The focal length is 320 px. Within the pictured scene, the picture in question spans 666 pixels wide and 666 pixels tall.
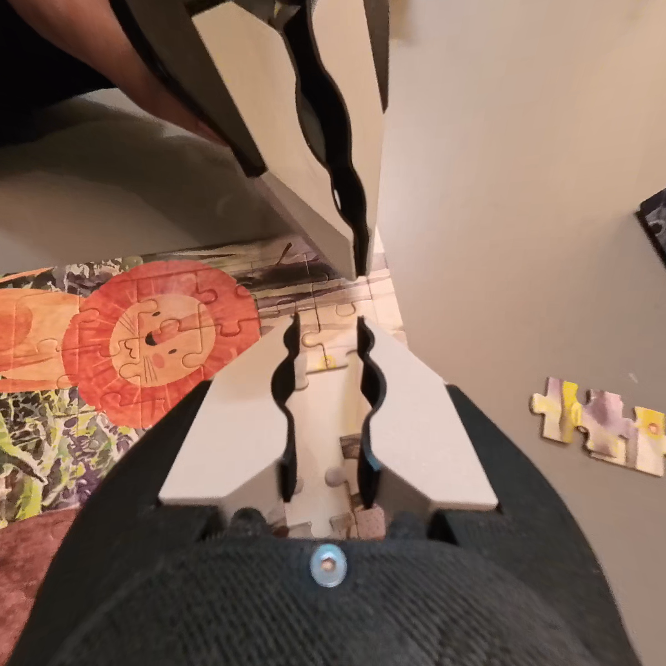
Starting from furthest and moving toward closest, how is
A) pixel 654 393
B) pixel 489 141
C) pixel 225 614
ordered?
pixel 489 141 → pixel 654 393 → pixel 225 614

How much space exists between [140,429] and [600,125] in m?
0.334

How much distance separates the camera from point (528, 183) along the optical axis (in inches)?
7.95

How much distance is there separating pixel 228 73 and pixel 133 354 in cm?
13.1

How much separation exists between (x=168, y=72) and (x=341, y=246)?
0.077 m

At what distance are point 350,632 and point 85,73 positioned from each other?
0.253 m

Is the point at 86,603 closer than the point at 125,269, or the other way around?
the point at 86,603

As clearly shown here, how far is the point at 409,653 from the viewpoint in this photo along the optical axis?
3.9cm

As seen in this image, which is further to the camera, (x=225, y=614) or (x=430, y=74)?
(x=430, y=74)

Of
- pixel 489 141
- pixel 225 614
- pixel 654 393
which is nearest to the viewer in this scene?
pixel 225 614

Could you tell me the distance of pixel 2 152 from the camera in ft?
0.646

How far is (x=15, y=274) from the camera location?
0.567ft

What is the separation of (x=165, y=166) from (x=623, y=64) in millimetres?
322

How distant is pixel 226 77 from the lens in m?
0.097

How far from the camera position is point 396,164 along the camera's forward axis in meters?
0.204

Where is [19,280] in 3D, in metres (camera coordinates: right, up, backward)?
(-0.171, 0.028, -0.172)

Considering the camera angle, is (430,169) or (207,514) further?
(430,169)

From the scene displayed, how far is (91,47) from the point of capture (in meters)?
0.113

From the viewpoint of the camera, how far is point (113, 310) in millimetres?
169

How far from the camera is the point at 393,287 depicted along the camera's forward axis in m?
0.178

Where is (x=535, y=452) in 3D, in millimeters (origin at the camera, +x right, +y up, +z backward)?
(99, -59, -153)

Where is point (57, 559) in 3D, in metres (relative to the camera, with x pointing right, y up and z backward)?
(-0.048, -0.039, -0.052)

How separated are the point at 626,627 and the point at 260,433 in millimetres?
186
